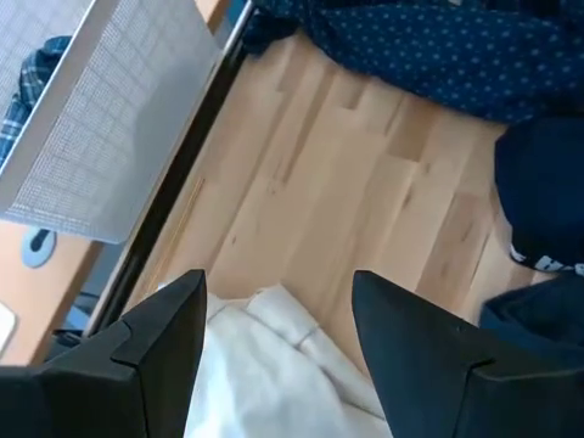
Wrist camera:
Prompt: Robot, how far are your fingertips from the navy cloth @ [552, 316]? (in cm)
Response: 33.5 cm.

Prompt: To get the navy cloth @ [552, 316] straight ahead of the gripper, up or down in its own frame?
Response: Down.

